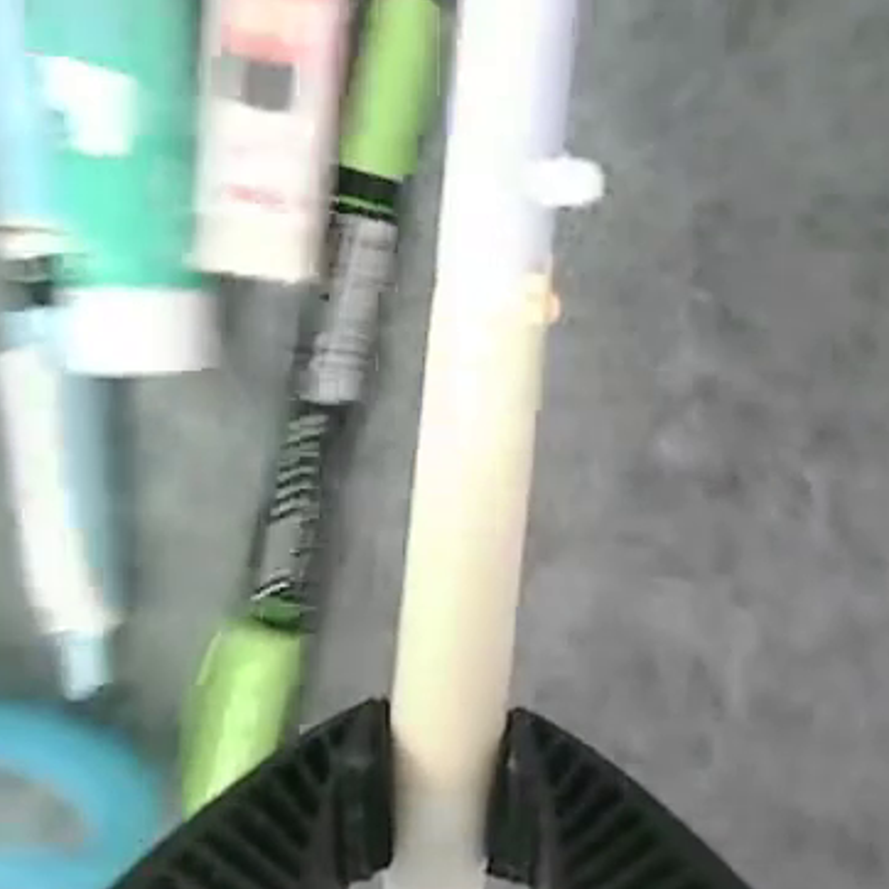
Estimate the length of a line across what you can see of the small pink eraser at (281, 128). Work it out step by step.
Real size ≈ 1.9 cm
Edges: (200, 123), (335, 132)
Apparent size = √((335 - 200)² + (132 - 123)²) = 135 px
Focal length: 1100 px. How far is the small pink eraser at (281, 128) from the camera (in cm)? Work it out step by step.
Distance = focal length · real size / apparent size = 1100 · 1.9 / 135 = 15.5 cm
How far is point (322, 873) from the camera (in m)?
0.11
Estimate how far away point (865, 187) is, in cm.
17.2
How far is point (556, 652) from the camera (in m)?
0.19
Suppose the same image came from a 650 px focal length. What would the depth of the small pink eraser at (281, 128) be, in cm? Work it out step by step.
Distance = focal length · real size / apparent size = 650 · 1.9 / 135 = 9.1 cm
